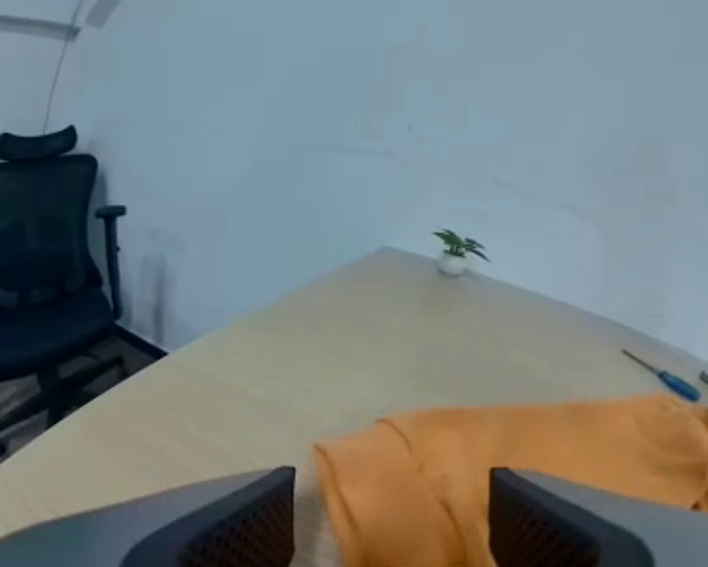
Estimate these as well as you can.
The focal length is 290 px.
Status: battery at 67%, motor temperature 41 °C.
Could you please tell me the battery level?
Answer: 67%
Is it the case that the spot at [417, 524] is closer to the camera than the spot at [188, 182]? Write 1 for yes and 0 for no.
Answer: 1
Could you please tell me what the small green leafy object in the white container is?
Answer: It is a small potted plant.
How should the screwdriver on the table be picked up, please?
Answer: Grip it by the handle.
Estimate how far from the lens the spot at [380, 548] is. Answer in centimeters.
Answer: The spot at [380, 548] lies at roughly 9.9 centimetres from the camera.
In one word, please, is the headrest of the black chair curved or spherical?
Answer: Curved
